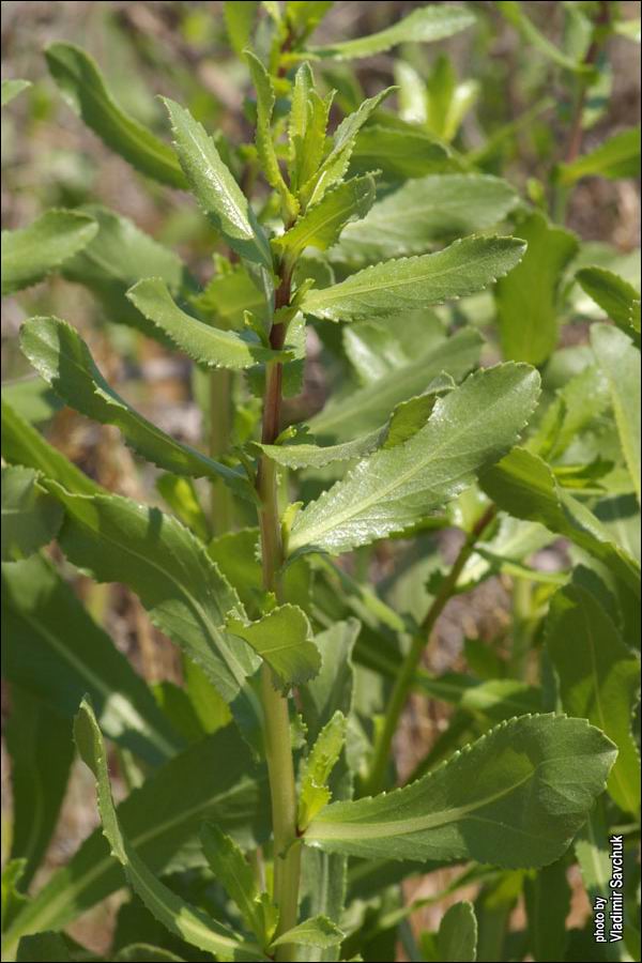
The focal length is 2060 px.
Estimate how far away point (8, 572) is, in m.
0.411
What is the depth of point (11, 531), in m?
0.379
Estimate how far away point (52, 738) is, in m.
0.434
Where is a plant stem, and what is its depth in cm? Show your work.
Pixel: (268, 689)
Edge pixels: (284, 272), (284, 957)
Apparent size = 957 - 272 = 685 px
True size ≈ 11.0 cm
Depth = focal length * true size / apparent size = 2060 * 11.0 / 685 = 33.1 cm
